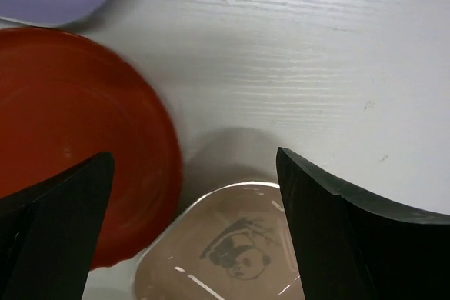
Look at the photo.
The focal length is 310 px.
Counting only the direction the gripper points, the red plate at pixel column 48, row 99 is ahead of the jaw tips by 0.059 m.
For alignment with the red plate at pixel column 48, row 99, the direction of travel is left.
